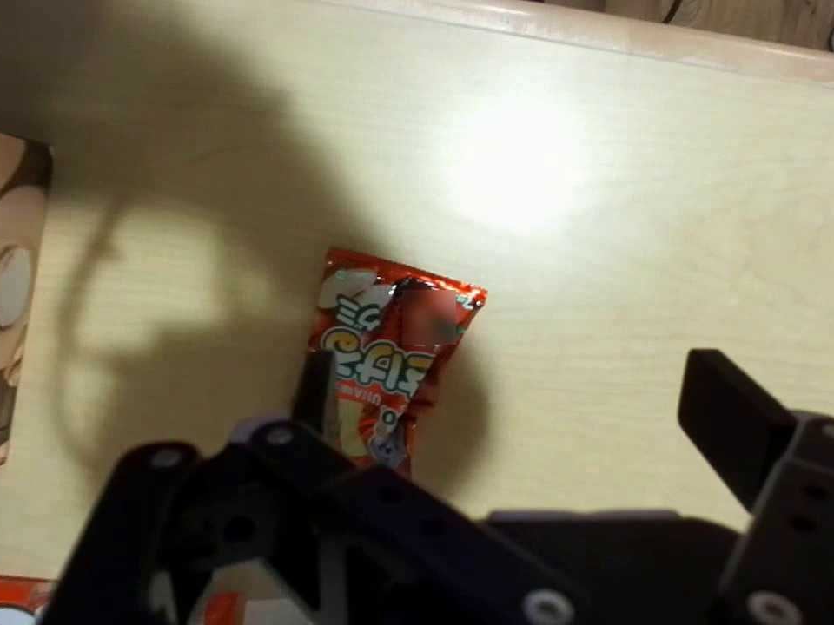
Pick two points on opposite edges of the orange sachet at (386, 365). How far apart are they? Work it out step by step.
Real size ≈ 8.8 cm
Edge pixels: (308, 342), (440, 381)
Size in pixels = √((440 - 308)² + (381 - 342)²) = 138 px
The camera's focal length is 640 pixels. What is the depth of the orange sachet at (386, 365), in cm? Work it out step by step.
Distance = focal length · real size / size in pixels = 640 · 8.8 / 138 = 40.8 cm
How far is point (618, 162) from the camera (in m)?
0.391
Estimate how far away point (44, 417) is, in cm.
42.2
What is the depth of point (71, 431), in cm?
42.3
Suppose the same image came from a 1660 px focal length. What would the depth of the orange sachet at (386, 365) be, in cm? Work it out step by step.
Distance = focal length · real size / size in pixels = 1660 · 8.8 / 138 = 105.9 cm
